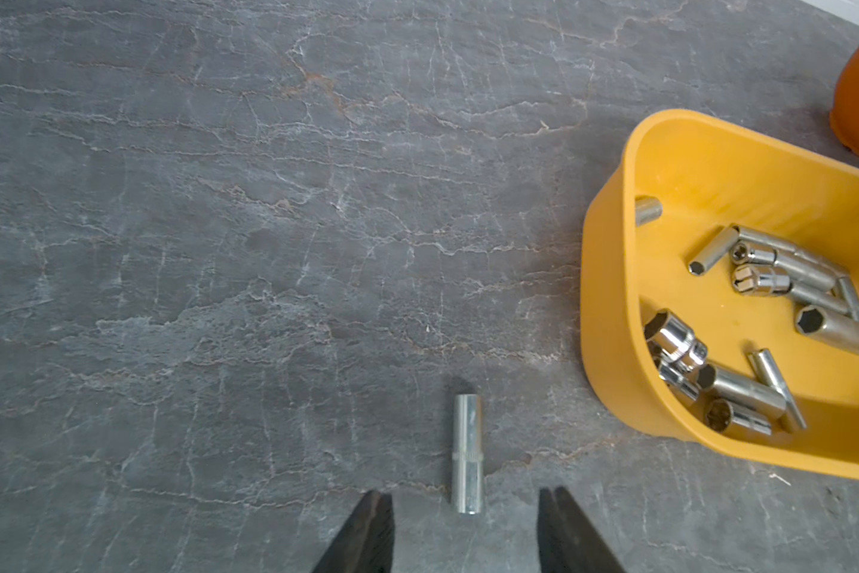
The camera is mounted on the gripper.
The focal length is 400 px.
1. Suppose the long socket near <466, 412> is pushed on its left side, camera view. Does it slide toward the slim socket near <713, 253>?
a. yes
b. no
a
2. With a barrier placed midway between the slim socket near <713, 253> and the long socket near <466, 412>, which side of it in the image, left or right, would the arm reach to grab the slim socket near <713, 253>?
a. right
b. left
a
